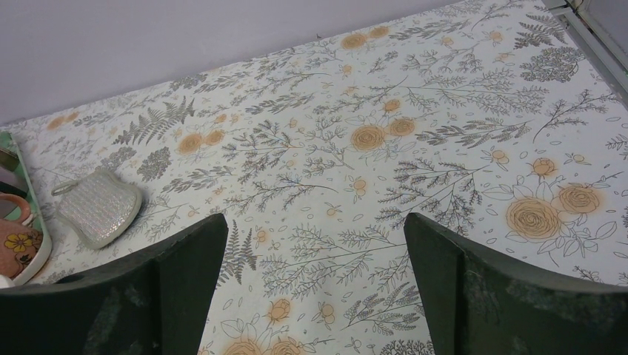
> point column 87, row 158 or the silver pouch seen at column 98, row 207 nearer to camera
The silver pouch seen at column 98, row 207.
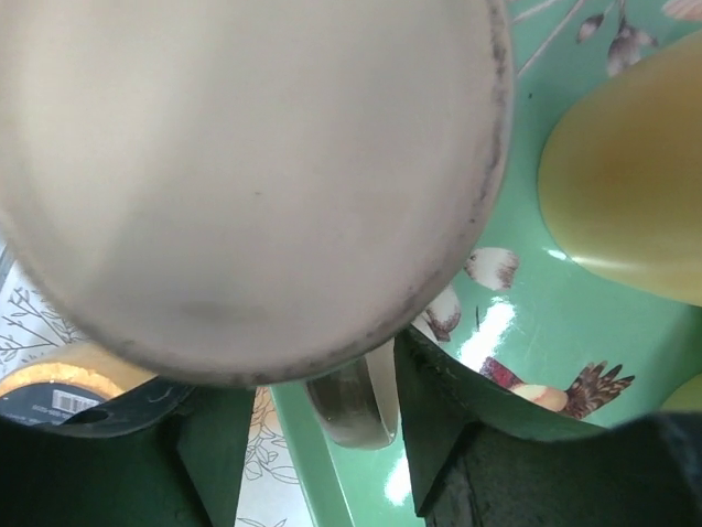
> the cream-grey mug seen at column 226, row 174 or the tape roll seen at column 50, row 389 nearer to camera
The cream-grey mug.
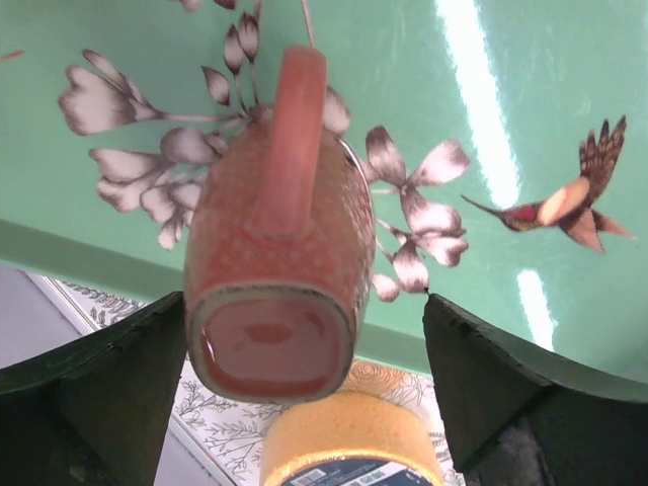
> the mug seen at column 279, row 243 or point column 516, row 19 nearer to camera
The mug seen at column 279, row 243.
